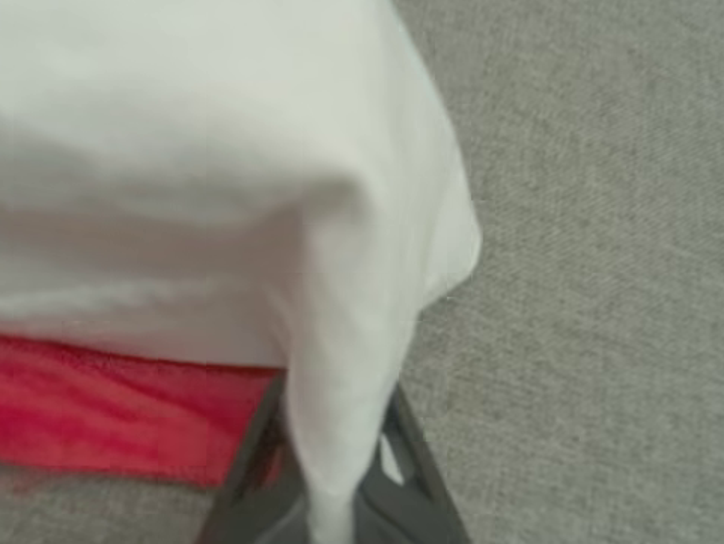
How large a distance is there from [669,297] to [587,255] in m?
0.017

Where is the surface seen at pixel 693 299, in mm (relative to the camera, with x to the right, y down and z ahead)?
(59, 5, 138)

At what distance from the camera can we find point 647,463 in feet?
0.393

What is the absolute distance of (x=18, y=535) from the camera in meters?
0.087

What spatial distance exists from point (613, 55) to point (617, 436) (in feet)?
0.272

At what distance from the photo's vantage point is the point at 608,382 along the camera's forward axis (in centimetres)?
12.4

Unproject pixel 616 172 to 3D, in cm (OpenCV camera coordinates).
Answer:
(4.8, -1.8, 14.6)

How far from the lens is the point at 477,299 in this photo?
4.83 inches

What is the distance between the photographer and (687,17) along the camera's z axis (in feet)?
0.581

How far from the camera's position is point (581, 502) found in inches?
4.45

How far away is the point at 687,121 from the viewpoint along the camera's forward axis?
160mm

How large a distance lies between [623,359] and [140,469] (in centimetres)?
8.1

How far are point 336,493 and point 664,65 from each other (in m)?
0.129

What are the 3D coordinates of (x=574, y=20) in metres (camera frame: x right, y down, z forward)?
(0.044, -0.052, 0.163)

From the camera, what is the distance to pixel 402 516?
0.073 meters

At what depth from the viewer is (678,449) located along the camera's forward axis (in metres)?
0.123
